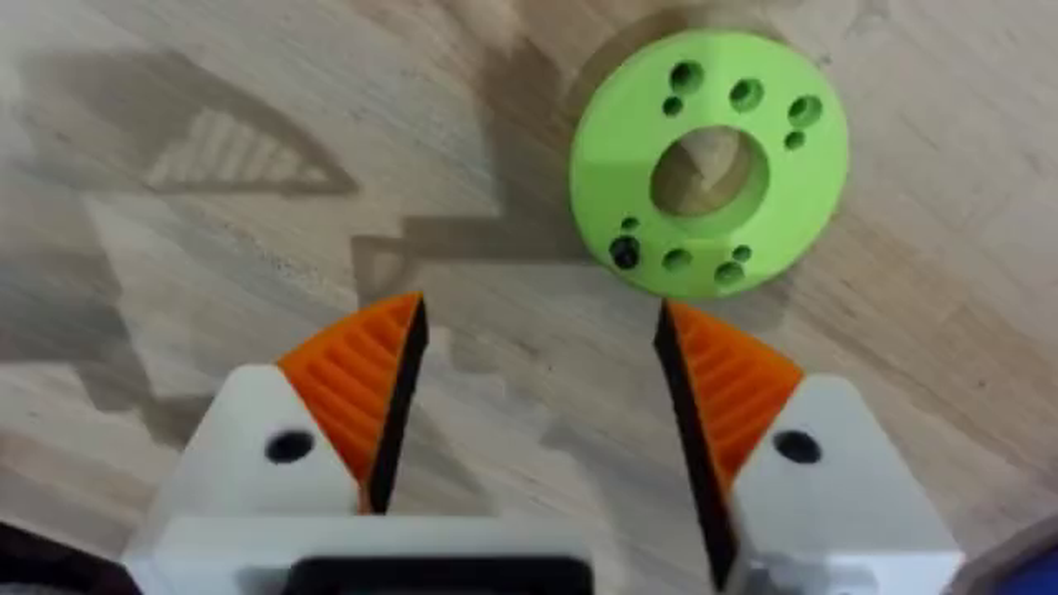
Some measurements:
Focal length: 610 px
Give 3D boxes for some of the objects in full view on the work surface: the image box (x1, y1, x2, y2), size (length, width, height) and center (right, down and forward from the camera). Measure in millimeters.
green plastic ring: [570, 30, 848, 298], [91, 90, 18], [60, -44, 210] mm

